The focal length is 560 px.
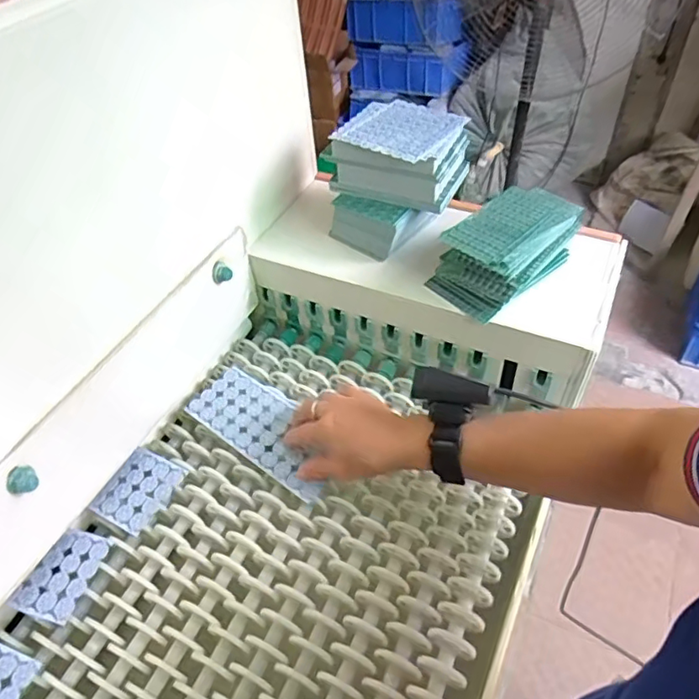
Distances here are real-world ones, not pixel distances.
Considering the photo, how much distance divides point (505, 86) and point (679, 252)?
970mm

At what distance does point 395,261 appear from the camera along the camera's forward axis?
65.4cm

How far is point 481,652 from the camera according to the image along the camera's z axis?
1.609ft

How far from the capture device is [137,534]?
0.56 meters

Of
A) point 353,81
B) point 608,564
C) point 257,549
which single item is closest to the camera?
point 257,549

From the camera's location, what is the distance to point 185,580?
1.727ft

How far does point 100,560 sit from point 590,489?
1.473 feet

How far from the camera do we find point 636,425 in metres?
0.41

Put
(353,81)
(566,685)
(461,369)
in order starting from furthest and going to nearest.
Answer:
(353,81) > (566,685) > (461,369)

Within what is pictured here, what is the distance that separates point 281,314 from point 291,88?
0.28 metres

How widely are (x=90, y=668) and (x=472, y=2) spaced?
2469 millimetres

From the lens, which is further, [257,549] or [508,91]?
[508,91]

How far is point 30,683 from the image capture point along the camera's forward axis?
0.48 meters

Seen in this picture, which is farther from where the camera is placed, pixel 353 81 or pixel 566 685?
pixel 353 81

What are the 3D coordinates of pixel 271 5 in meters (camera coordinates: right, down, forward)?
(-0.086, -0.379, 0.621)

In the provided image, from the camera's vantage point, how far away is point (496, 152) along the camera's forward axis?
239.0 cm

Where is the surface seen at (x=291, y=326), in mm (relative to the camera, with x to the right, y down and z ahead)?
(-78, -31, 757)

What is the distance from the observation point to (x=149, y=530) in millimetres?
562

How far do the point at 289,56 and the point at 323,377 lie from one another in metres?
0.39

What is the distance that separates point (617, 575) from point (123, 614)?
716 mm

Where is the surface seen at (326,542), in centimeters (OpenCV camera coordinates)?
(-2.3, 19.0, 55.6)

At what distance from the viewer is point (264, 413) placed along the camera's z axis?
2.108 feet

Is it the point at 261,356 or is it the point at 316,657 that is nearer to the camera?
the point at 316,657
